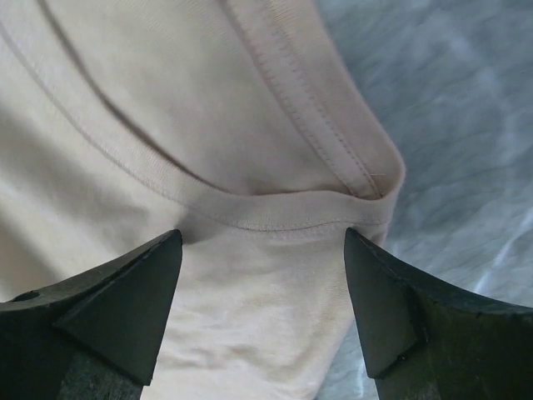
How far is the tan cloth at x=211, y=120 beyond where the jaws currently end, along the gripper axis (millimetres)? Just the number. 25
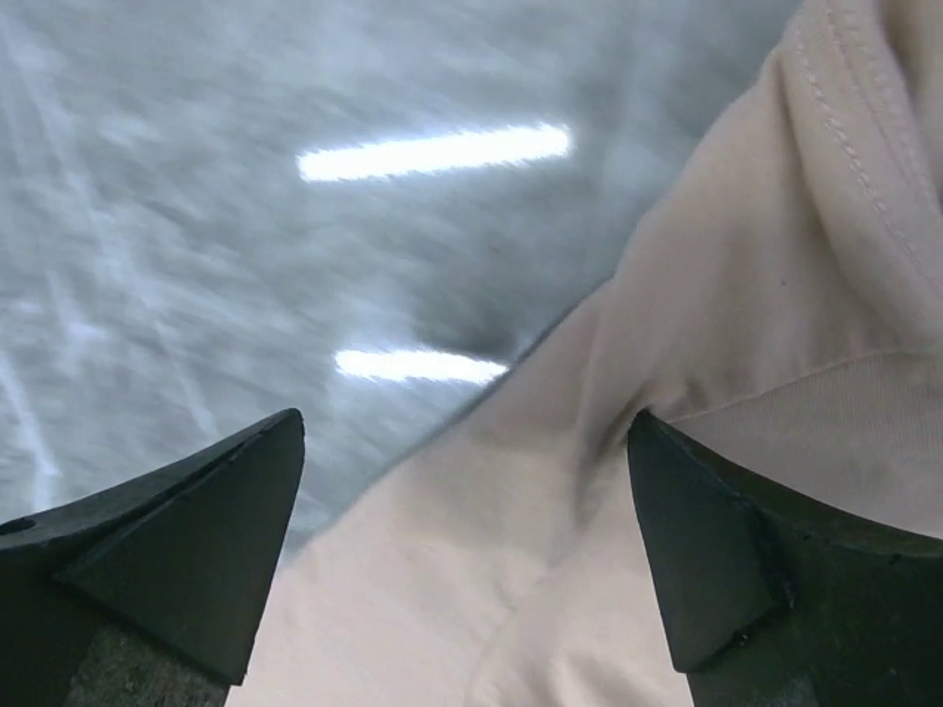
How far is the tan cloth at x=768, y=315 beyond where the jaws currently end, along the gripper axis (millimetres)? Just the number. 8
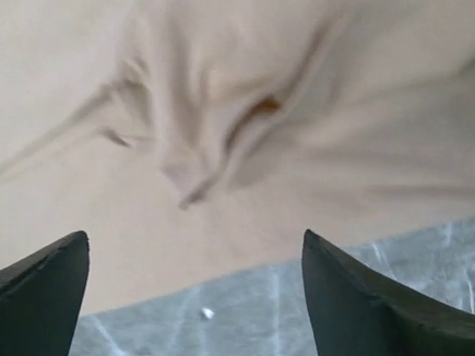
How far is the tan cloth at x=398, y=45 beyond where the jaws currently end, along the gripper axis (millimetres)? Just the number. 98
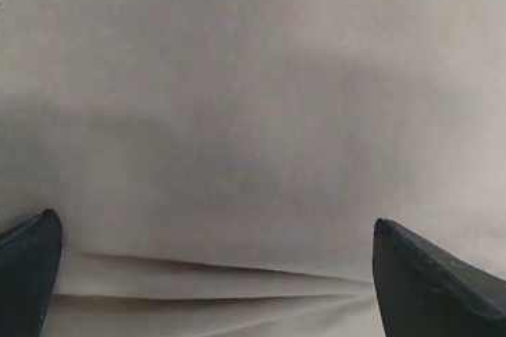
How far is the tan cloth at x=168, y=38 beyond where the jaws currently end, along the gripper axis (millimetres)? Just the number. 37
